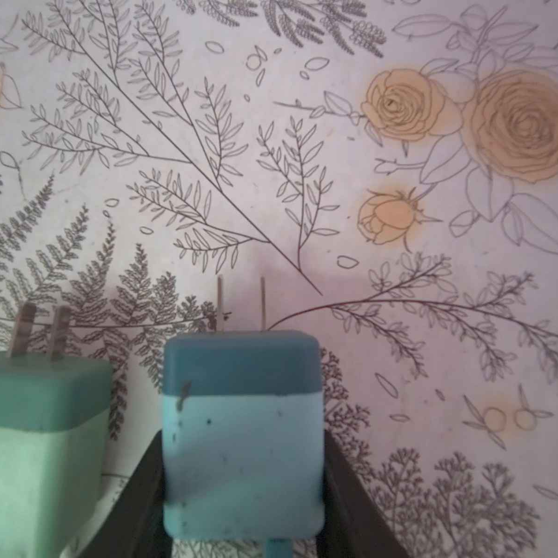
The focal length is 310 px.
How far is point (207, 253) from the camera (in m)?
0.111
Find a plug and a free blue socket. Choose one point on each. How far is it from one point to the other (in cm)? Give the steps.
Plug: at (16, 428), depth ≈ 8.0 cm
Free blue socket: at (243, 448), depth ≈ 7.4 cm
Offset across the image ≈ 5.8 cm
Depth offset = 8.0 - 7.4 = 0.6 cm
Distance = √(offset across the image² + depth offset²) = √(5.8² + 0.6²) = 5.8 cm
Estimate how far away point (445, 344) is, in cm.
10.1
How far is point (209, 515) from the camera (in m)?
0.072
